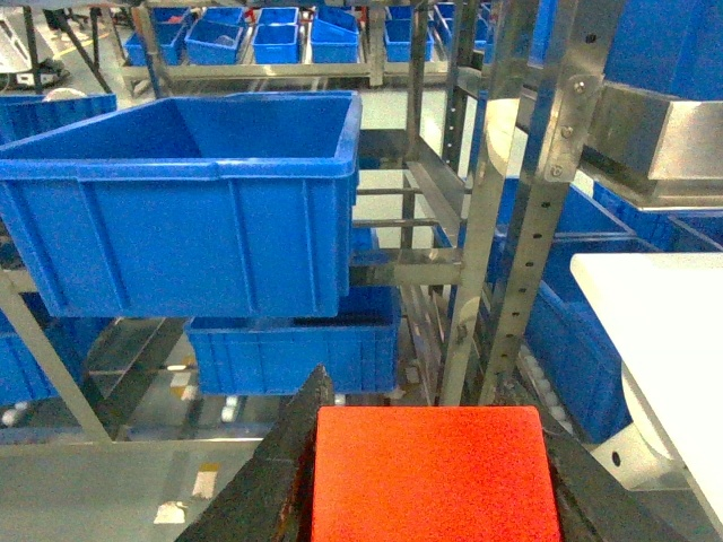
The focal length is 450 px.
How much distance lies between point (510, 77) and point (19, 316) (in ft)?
2.446

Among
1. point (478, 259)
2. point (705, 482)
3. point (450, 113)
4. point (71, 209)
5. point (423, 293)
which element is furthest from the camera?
point (423, 293)

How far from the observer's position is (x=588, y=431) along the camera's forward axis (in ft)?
2.538

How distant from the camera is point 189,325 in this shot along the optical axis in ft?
2.914

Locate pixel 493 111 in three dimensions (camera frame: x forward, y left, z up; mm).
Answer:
(501, -136, 189)

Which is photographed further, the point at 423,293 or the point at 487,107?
the point at 423,293

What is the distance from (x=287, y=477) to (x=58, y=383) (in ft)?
2.904

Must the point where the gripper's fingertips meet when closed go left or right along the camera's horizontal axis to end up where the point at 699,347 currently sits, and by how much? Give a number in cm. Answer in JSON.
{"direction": "right", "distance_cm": 29.6}

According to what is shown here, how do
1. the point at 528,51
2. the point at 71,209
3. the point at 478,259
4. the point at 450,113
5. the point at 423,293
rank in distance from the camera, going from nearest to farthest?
1. the point at 71,209
2. the point at 528,51
3. the point at 478,259
4. the point at 450,113
5. the point at 423,293

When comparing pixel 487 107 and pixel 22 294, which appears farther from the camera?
pixel 22 294

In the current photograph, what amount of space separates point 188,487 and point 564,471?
1.193 metres

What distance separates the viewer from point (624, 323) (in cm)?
44.2

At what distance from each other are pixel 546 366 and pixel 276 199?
27.82 inches

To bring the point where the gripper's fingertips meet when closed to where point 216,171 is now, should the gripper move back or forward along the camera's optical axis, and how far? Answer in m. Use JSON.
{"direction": "forward", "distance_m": 0.278}

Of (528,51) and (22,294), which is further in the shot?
(22,294)

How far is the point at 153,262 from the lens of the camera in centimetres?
44.1

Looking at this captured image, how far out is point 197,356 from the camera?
2.980 ft

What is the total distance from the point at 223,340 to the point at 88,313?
1.370 ft

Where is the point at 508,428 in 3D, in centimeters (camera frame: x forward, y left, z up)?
(7.3, -2.3, -2.4)

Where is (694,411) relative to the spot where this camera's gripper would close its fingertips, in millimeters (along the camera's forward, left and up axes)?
(257, -249, -82)

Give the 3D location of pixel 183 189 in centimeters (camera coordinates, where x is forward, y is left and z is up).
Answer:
(39.8, 16.5, 8.1)

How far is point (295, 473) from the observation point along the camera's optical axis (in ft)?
0.215

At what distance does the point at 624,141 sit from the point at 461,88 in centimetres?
65.5

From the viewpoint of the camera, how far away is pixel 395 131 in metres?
1.199

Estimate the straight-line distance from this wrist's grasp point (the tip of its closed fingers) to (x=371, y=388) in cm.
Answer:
87.9

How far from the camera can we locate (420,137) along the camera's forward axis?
113.5 cm

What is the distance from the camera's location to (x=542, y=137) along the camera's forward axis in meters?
0.552
